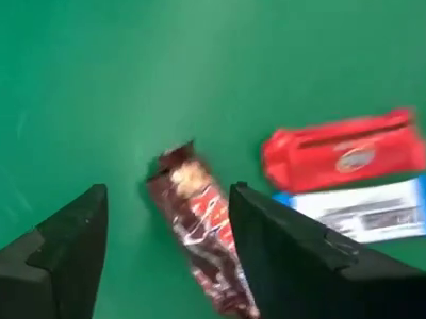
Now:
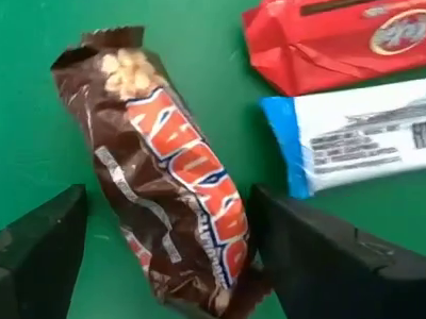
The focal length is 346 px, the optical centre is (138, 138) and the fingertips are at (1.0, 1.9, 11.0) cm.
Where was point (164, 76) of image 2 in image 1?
[211, 176]
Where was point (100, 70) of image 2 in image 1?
[174, 179]
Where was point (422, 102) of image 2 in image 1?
[368, 202]
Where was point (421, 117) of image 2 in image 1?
[367, 210]
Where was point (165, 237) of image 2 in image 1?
[218, 275]
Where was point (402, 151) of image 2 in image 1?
[356, 231]
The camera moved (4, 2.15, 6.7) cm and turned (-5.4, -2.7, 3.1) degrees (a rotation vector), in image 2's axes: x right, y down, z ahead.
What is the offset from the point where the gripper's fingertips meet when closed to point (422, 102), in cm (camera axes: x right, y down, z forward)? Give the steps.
Same point in image 1: (368, 202)
Lens distortion: small
Without the rotation = (368, 202) rotated by (5.4, 2.7, -3.1) degrees = (392, 157)
Parallax in y = 157 - 102 = 55 px
Pixels from centre = 157 - 138 = 19 px
Depth = (focal length * move down - pixels from centre * move ahead) / parallax = (346 * 2.15 - 19 * 6.7) / 55 = (743.9 - 127.3) / 55 = 616.6 / 55 = 11.2 cm
Right of the camera = (x - centre x) * depth / focal length = (422 - 138) * 11.2 / 346 = 9.2 cm
Down from the camera = (y - centre y) * depth / focal length = (102 - 138) * 11.2 / 346 = -1.2 cm
From the fingertips = (right, down, depth) - fingertips = (9.2, -1.2, 11.2) - (1.0, 1.9, 11.0) = (8.2, -3.1, 0.2) cm
Is that point where the fingertips would close? no
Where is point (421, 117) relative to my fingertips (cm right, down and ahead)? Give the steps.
Same point in image 1: (367, 210)
Lens distortion: small
Without the rotation = (367, 210) rotated by (5.4, 2.7, -3.1) degrees = (391, 165)
Parallax in y = 165 - 117 = 48 px
Pixels from centre = 165 - 138 = 27 px
Depth = (focal length * move down - pixels from centre * move ahead) / parallax = (346 * 2.15 - 27 * 6.7) / 48 = (743.9 - 180.9) / 48 = 563 / 48 = 11.7 cm
Right of the camera = (x - centre x) * depth / focal length = (421 - 138) * 11.7 / 346 = 9.6 cm
Down from the camera = (y - centre y) * depth / focal length = (117 - 138) * 11.7 / 346 = -0.7 cm
From the fingertips = (right, down, depth) - fingertips = (9.6, -0.7, 11.7) - (1.0, 1.9, 11.0) = (8.6, -2.6, 0.7) cm
Is that point where the fingertips would close? no
